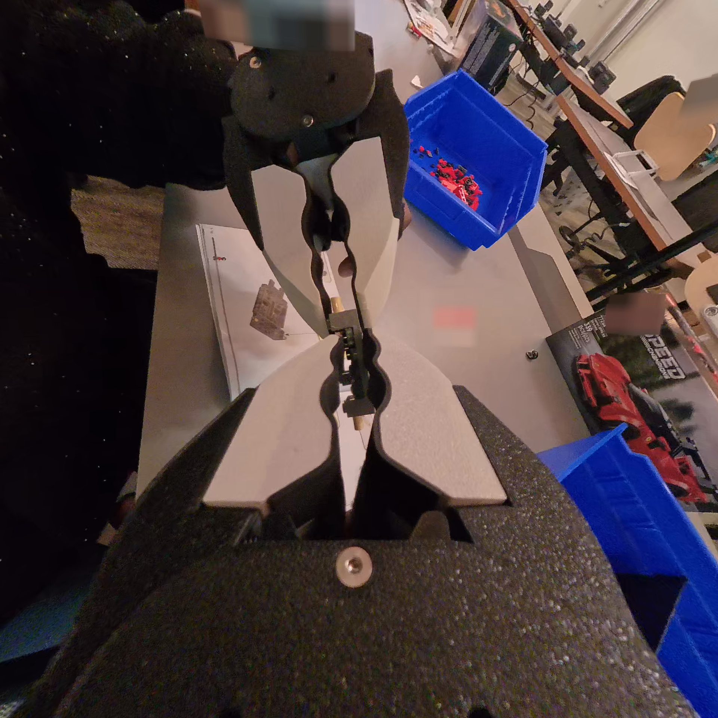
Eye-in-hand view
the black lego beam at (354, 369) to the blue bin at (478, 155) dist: 66.7 centimetres
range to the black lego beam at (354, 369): 14.4 centimetres
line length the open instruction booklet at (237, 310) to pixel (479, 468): 25.4 centimetres
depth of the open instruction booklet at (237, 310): 27.1 centimetres
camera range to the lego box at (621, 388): 40.5 centimetres
